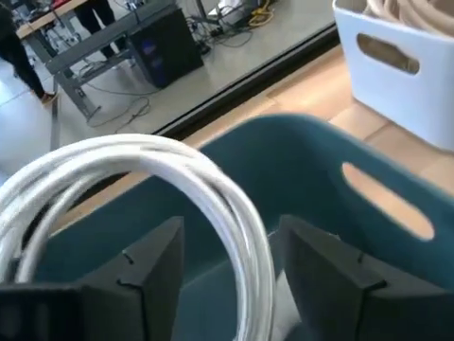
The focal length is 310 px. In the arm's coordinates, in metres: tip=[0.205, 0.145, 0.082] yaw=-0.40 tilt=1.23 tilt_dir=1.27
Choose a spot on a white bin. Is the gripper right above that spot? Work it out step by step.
White bin: at (439, 96)
Where the gripper would land: (240, 251)
Gap right in the picture ≈ 0.135 m
Gap up in the picture ≈ 0.111 m
Picture right, in the arm's axes = (cos(yaw), sin(yaw)) = (cos(-0.40), sin(-0.40)) = (0.921, -0.389)
Picture up, in the arm's axes = (-sin(yaw), cos(yaw)) = (0.389, 0.921)
Move = gap right · picture right + gap up · picture up = 0.135 · (0.921, -0.389) + 0.111 · (0.389, 0.921) = (0.168, 0.050) m
Goal = tip + move = (0.205, 0.145) + (0.168, 0.050) = (0.373, 0.195) m
Distance to move = √(0.168² + 0.050²) = 0.175 m
Lined up (within 0.02 m)? 0.175 ≥ 0.02, so no
